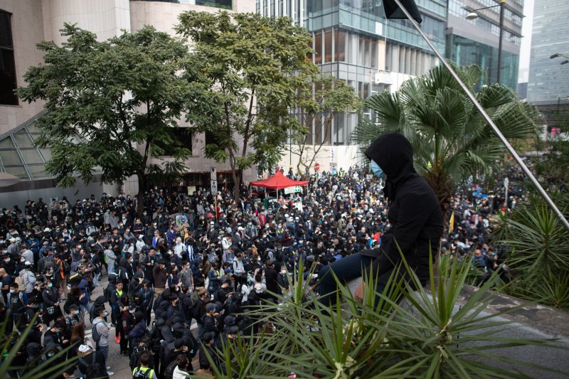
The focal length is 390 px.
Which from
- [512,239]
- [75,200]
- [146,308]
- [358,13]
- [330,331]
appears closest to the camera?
[330,331]

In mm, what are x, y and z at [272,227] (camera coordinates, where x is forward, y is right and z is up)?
(15367, -486, -1500)

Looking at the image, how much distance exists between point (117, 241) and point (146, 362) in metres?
7.87

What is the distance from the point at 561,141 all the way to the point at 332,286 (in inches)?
222

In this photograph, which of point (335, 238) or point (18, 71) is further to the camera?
point (18, 71)

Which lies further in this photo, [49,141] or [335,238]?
[49,141]

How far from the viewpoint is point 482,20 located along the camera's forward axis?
2319 inches

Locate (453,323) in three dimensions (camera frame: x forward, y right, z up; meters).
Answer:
(1.88, 0.81, -0.64)

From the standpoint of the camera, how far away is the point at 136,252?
1178 centimetres

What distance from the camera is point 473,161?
280 inches

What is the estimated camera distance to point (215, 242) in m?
13.3

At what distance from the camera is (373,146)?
2.98 metres

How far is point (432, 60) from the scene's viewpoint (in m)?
45.5

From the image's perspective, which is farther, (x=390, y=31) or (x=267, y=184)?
(x=390, y=31)

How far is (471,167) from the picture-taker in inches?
286

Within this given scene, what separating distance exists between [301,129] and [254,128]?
2.66 metres

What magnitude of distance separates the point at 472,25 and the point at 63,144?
58.2 m

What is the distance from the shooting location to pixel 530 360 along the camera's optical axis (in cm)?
240

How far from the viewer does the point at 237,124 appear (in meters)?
22.0

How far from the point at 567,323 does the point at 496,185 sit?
27.5 m

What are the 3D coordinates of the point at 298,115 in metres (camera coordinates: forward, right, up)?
(35.91, 1.27, 6.75)

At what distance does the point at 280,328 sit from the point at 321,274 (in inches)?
25.3

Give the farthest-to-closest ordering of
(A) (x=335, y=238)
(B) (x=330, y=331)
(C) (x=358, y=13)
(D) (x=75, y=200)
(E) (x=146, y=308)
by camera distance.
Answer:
(C) (x=358, y=13)
(D) (x=75, y=200)
(A) (x=335, y=238)
(E) (x=146, y=308)
(B) (x=330, y=331)
